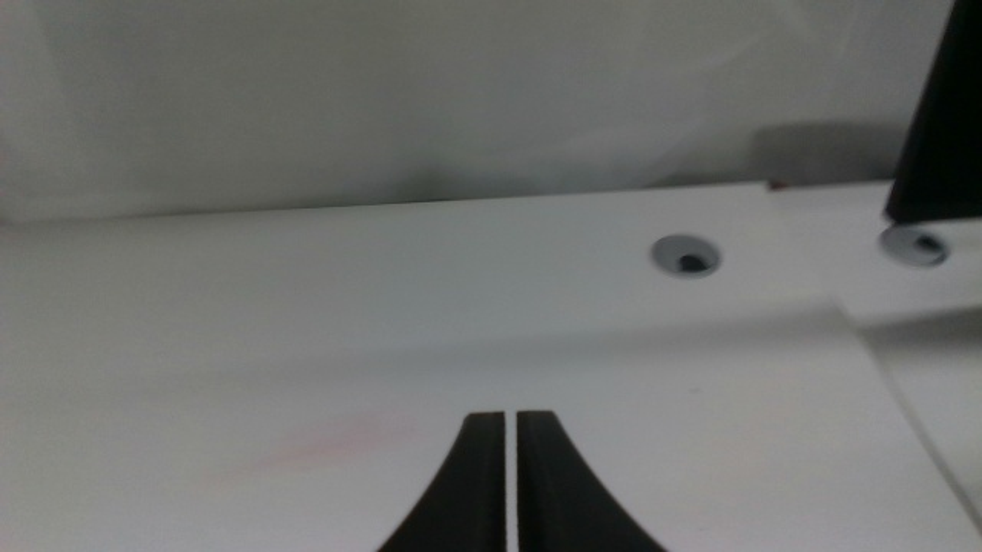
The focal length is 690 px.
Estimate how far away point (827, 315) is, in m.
0.518
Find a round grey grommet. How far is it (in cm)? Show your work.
Position in the image: (686, 255)
Opposite edges: (652, 256), (720, 256)
Size in the image = 720 − 652 = 68 px
Physical size ≈ 5.6 cm
Depth = focal length × physical size ÷ size in the image = 690 × 5.6 ÷ 68 = 56.8 cm
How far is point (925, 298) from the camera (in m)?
0.557
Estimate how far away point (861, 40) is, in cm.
64.3
